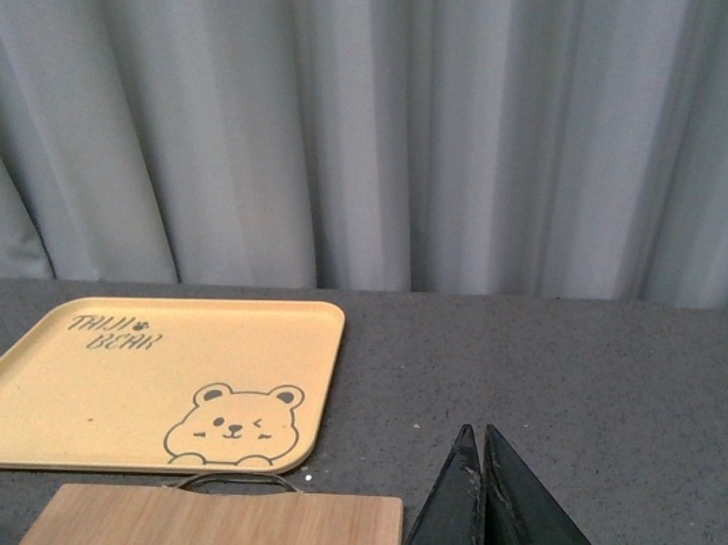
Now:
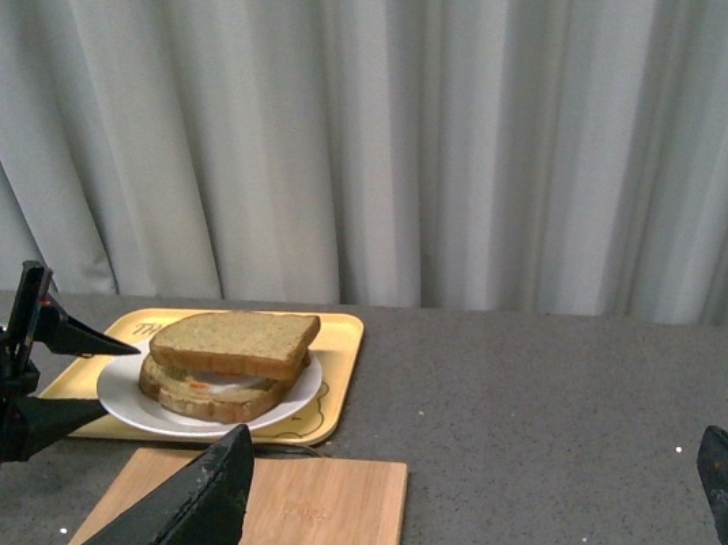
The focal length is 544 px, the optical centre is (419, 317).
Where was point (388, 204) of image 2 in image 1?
[372, 171]
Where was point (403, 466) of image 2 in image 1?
[397, 502]
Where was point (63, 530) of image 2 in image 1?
out of view
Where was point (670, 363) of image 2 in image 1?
[702, 357]
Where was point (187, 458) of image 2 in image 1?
[123, 498]
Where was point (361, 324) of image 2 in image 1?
[342, 313]
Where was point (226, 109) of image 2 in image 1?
[171, 53]
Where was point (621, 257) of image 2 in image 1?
[642, 233]
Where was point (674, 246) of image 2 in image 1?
[703, 220]
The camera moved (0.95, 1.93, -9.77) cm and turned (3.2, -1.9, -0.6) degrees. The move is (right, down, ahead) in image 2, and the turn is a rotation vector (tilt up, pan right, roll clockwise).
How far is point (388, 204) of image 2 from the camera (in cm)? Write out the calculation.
Match in image 1: (372, 171)
Lens distortion: small
With the camera's turn undone = (372, 171) rotated by (-3.2, 1.9, 0.6) degrees = (392, 203)
Parallax in x = 392 - 388 = 4 px, too small to triangulate
Depth by eye ~ 66.4 cm
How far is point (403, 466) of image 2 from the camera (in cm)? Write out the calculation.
Match in image 1: (397, 502)
Lens distortion: small
With the camera's turn undone = (397, 502) rotated by (-3.2, 1.9, 0.6) degrees = (413, 536)
Parallax in y = 536 - 466 = 70 px
Pixels from centre = 536 - 317 = 219 px
Depth = (focal length * move down - pixels from centre * move ahead) / parallax = (544 * 1.93 - 219 * (-9.77)) / 70 = (1049.92 - (-2139.63)) / 70 = 3189.55 / 70 = 45.6 cm
